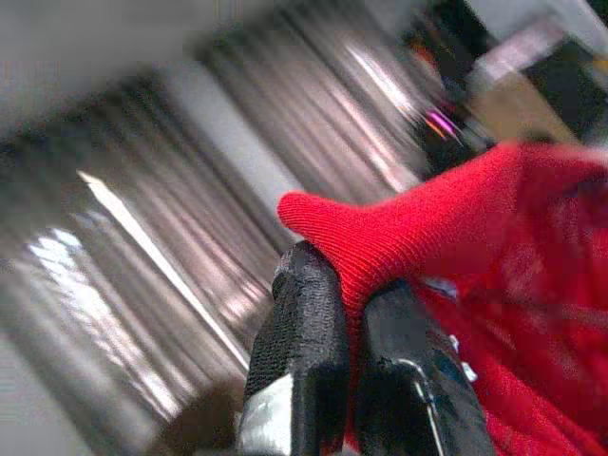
Let me know the depth of the spot at pixel x=446, y=292. [inches] Round it. 4 in
What's the z-distance of the spot at pixel x=303, y=285 from the camera, in inches? Round it. 3 in
Tell me how far into the scene the spot at pixel x=474, y=222 sits, measured from the camera. [inches] Round it. 3 in
Compute the norm of the vector from the spot at pixel x=303, y=285 to the spot at pixel x=446, y=292. [inches] Round it. 2 in
please estimate depth for the spot at pixel x=328, y=266
[inches] Round it. 3 in
What's the length of the vector from the spot at pixel x=304, y=313 to the spot at pixel x=474, y=222, in inches? Round it. 2 in
